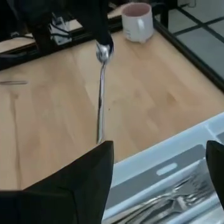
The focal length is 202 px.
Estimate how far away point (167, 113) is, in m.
0.470
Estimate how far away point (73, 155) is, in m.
0.423
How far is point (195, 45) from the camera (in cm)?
208.4
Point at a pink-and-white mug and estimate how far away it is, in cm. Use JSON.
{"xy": [137, 22], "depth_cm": 59.9}
